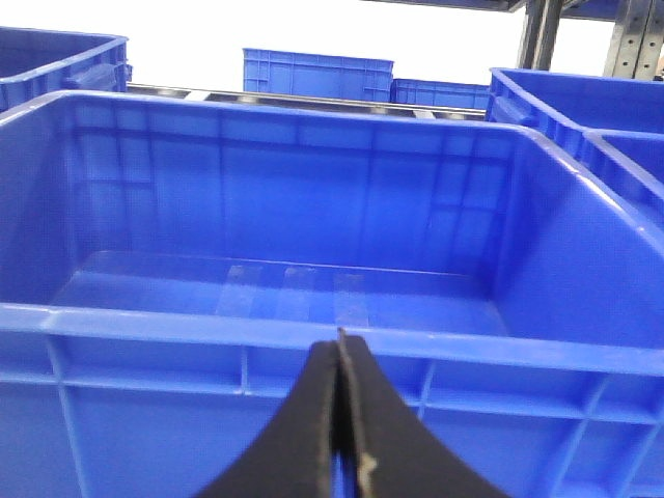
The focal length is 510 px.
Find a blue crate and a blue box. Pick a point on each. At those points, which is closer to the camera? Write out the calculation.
Blue crate: at (292, 73), depth ~ 113.8 cm
Blue box: at (446, 93), depth ~ 130.2 cm
Compare the depths: 113.8 < 130.2
Closer to the camera: blue crate
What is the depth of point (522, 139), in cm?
43.0
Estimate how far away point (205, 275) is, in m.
0.468
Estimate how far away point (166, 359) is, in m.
0.187
